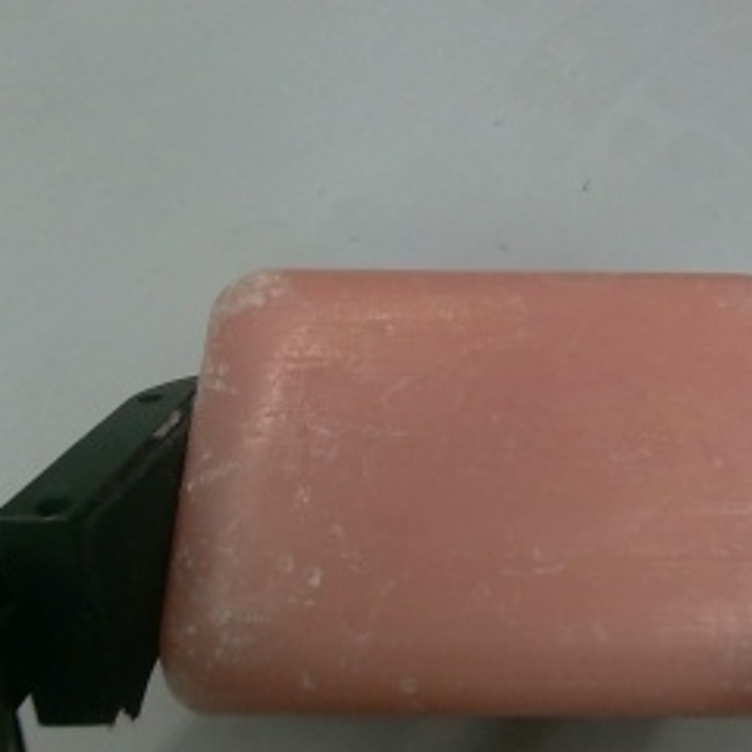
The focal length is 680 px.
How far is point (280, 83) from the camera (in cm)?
16.5
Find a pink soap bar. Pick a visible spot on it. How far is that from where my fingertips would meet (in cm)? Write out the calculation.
Where the fingertips would meet: at (487, 421), depth ~ 11.4 cm
Pink soap bar: at (518, 524), depth ~ 7.0 cm
Forward = object depth - fingertip depth = 7.0 - 11.4 = -4.4 cm
Right of the fingertips ~ 0.0 cm
Down from the fingertips ~ 0.8 cm
Straight-line distance = sqrt(forward**2 + right**2 + down**2) = sqrt((-4.4)**2 + 0.0**2 + 0.8**2) = 4.5 cm
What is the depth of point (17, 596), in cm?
6.4
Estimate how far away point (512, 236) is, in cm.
14.3
